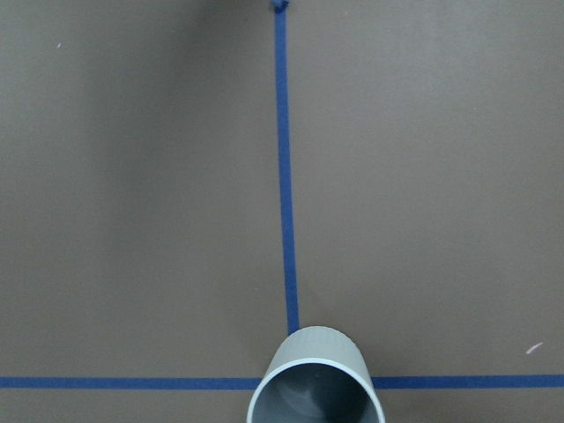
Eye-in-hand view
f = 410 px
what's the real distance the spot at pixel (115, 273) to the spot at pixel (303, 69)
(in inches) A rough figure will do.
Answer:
Between the spot at pixel (115, 273) and the spot at pixel (303, 69), the distance is 10 inches.
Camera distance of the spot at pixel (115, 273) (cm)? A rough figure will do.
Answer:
The depth of the spot at pixel (115, 273) is 36 centimeters.
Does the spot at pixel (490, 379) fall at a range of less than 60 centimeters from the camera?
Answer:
Yes
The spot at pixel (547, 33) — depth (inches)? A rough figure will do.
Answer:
The spot at pixel (547, 33) appears at a camera distance of 13 inches.
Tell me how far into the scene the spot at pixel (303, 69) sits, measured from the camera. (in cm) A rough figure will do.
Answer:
The camera is separated from the spot at pixel (303, 69) by 35 centimeters.
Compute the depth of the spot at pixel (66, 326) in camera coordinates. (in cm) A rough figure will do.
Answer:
The camera sees the spot at pixel (66, 326) at a depth of 36 centimeters.
